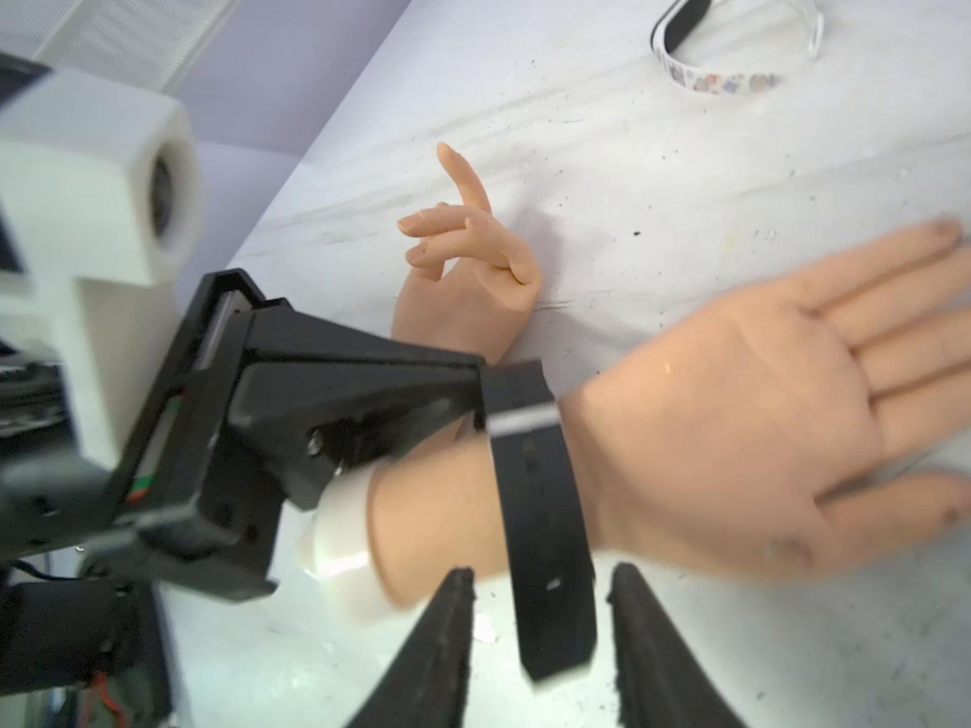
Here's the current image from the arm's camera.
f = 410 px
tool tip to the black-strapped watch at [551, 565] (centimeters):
0.9
